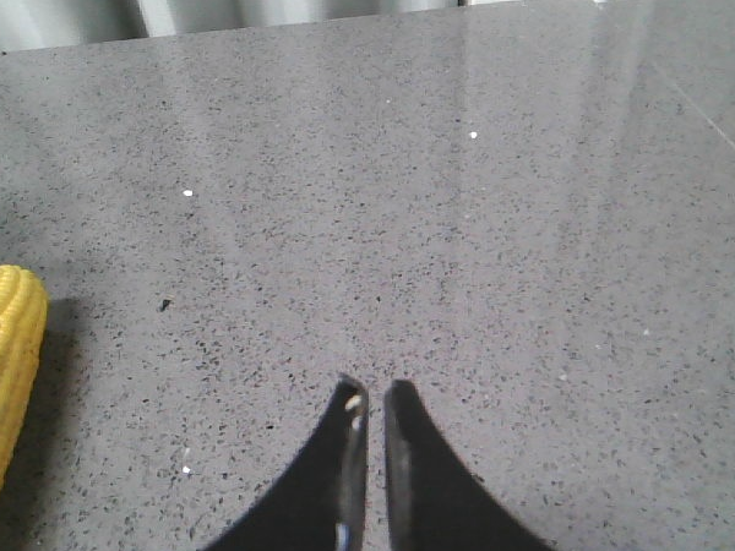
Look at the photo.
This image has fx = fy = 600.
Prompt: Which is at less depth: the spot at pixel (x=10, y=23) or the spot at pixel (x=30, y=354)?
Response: the spot at pixel (x=30, y=354)

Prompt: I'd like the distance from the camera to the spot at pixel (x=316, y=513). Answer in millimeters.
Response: around 71 mm

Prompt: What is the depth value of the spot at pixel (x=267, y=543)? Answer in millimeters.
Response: around 65 mm

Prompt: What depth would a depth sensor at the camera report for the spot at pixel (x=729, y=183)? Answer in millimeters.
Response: around 354 mm

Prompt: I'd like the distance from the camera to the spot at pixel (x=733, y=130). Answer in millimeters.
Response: around 393 mm

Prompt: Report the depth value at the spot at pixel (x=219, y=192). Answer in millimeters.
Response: around 376 mm

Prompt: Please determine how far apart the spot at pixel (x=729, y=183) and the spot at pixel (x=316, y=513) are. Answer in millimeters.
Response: around 368 mm

